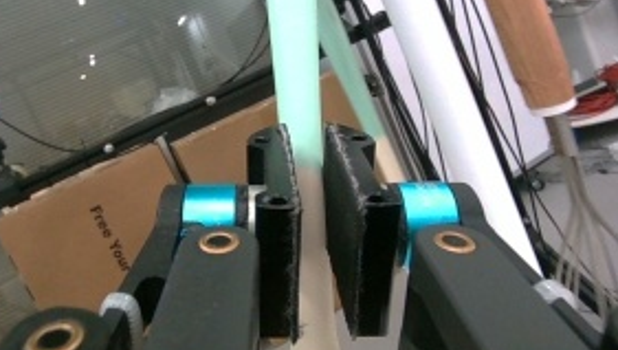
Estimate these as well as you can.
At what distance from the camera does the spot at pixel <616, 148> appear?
232 cm.

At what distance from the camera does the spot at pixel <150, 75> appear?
247 cm.

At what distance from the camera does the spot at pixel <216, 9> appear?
260 cm.

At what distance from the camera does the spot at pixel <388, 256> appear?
8 cm.

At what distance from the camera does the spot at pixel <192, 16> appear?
254 cm.

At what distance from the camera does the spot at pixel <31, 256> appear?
156 cm.

